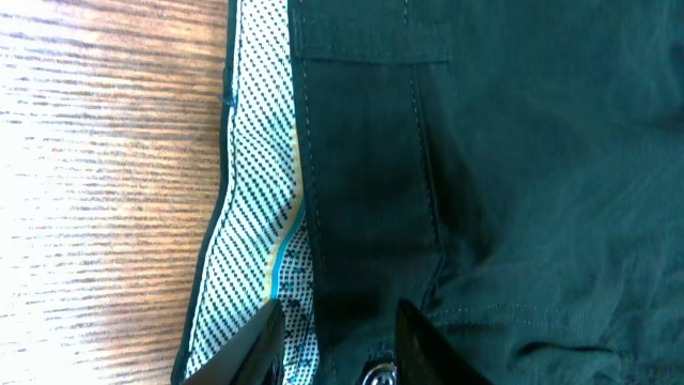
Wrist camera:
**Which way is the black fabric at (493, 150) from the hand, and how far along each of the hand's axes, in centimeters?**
right by 5.8 centimeters / up by 2.9 centimeters / forward by 5.6 centimeters

